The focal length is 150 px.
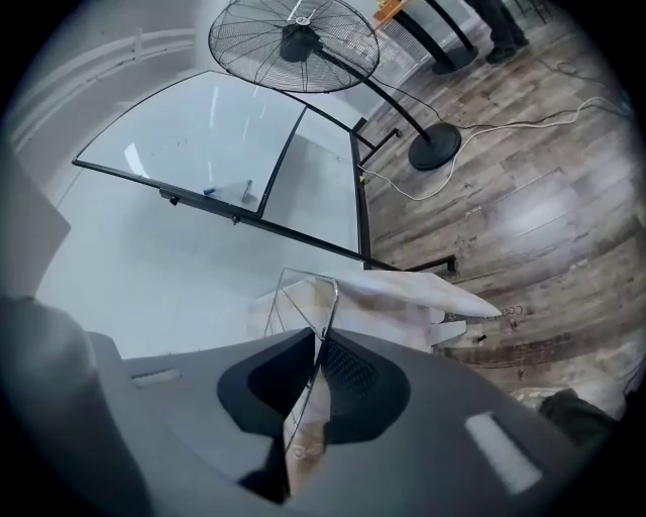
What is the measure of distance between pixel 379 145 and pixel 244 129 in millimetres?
1180

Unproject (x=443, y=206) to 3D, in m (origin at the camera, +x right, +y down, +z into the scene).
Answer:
(0.664, -0.260, 0.673)

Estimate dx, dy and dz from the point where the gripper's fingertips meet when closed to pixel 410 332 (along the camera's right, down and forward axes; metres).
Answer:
(0.139, 0.062, 0.084)

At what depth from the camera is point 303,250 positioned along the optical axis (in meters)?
0.831

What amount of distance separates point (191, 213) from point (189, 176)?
312 mm

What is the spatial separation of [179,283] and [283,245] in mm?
509

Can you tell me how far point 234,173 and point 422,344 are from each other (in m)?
0.652

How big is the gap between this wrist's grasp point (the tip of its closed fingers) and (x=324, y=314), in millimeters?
29

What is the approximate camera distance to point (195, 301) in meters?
0.502

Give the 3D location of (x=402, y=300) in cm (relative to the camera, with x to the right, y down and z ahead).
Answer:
(8.4, 4.7, 14.3)

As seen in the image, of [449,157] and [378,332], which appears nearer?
[378,332]

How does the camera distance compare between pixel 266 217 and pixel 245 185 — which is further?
pixel 266 217

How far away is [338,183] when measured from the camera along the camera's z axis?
3.895 ft

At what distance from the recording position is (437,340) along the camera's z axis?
28.5cm

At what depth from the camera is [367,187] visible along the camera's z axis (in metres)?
1.274

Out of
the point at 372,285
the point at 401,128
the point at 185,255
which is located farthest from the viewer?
the point at 401,128

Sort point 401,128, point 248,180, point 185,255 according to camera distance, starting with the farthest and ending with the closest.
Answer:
point 401,128 → point 185,255 → point 248,180

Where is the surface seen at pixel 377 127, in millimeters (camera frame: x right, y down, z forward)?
(620, -1395, 1336)

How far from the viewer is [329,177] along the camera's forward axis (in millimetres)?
1156

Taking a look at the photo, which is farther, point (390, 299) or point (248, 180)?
point (248, 180)

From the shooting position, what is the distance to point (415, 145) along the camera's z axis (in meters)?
0.848

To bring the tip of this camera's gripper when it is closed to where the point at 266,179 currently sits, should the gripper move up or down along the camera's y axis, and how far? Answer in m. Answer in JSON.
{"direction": "up", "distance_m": 0.322}

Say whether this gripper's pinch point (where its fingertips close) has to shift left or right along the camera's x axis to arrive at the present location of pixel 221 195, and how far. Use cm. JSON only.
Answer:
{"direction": "left", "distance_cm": 28.4}

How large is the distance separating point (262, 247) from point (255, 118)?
66.3 centimetres

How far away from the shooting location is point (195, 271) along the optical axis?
535mm

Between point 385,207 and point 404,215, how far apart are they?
196 millimetres

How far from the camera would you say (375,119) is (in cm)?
138.6
